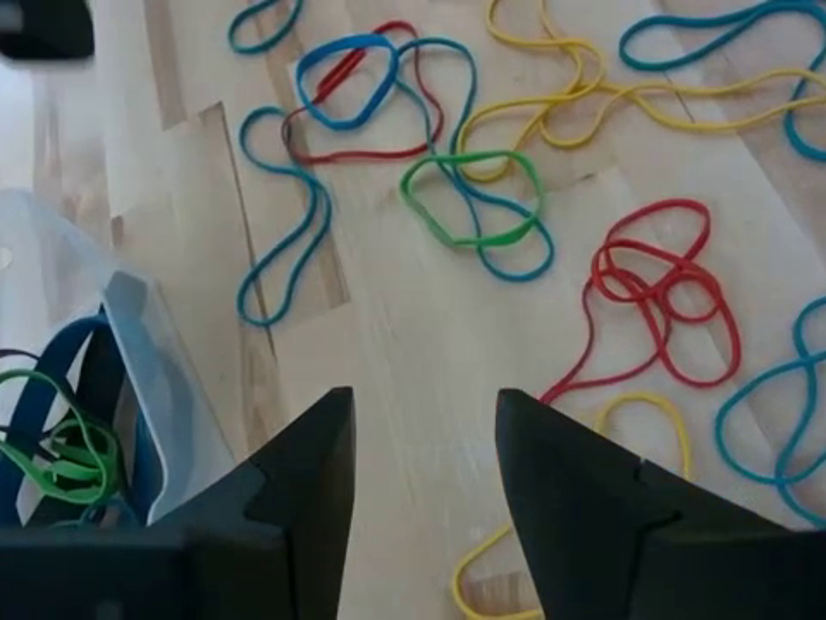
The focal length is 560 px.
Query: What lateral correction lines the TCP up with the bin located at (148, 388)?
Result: left 10.6 centimeters
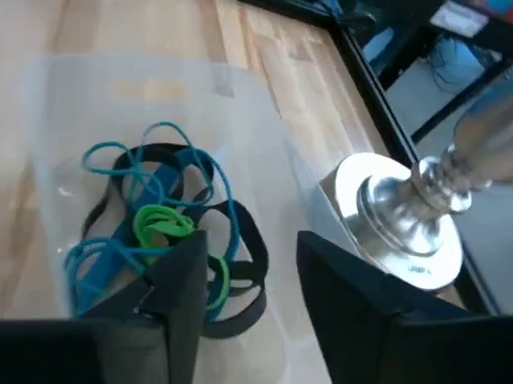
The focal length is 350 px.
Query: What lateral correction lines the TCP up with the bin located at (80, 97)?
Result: left 12.6 centimeters
